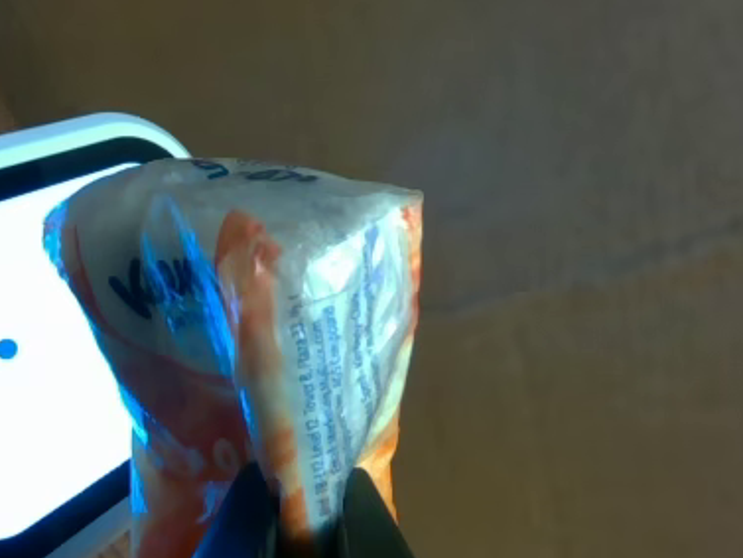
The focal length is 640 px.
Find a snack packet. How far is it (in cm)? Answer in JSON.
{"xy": [239, 265], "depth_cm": 7.4}
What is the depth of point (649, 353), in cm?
18.8
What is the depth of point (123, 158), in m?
0.147
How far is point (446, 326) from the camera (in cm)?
21.0
